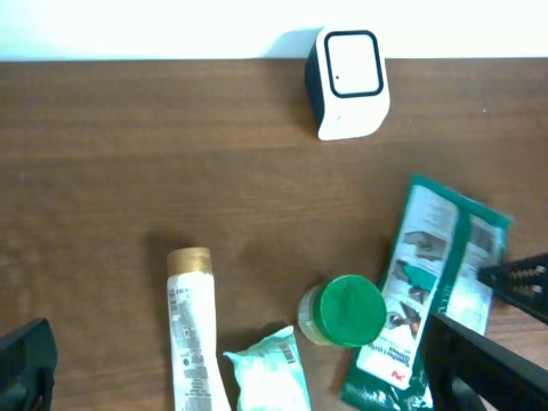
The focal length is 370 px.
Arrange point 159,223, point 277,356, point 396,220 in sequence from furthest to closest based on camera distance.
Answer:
point 396,220 → point 159,223 → point 277,356

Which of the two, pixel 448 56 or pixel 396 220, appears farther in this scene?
pixel 448 56

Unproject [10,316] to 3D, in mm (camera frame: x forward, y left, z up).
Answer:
(363, 276, -117)

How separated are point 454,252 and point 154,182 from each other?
15.05 inches

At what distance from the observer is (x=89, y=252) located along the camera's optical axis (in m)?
0.402

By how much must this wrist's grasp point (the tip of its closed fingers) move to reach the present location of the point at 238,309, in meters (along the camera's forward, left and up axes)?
(0.321, 0.032, -0.084)

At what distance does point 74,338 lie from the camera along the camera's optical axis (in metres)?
0.369

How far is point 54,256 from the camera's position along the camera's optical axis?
393 millimetres

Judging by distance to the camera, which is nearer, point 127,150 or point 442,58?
point 127,150

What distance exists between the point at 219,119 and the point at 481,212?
1.210ft

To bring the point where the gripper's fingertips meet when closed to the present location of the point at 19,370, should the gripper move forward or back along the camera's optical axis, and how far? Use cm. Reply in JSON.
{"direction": "back", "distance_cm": 1.8}

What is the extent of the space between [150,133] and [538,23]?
589mm

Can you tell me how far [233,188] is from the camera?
1.534 ft

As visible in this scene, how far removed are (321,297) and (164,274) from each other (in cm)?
17.8

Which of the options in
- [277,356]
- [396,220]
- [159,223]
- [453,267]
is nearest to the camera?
[277,356]

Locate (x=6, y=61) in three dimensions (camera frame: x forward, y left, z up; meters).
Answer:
(0.465, 0.360, 0.195)

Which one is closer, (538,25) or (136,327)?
(136,327)

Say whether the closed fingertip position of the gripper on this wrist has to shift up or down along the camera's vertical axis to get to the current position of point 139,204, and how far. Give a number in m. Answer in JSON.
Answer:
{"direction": "up", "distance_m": 0.035}

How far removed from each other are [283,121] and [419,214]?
8.54 inches

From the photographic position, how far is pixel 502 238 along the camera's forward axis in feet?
1.651

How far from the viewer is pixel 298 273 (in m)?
0.446

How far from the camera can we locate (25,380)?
0.079m

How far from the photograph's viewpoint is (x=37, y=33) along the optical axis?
438 millimetres

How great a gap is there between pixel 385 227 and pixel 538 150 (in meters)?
0.299

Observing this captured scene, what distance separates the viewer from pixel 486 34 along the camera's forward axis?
1.926ft

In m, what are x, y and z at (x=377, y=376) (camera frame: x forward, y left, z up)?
(0.414, -0.112, -0.187)

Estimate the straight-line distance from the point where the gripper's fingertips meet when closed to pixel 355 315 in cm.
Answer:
28.6
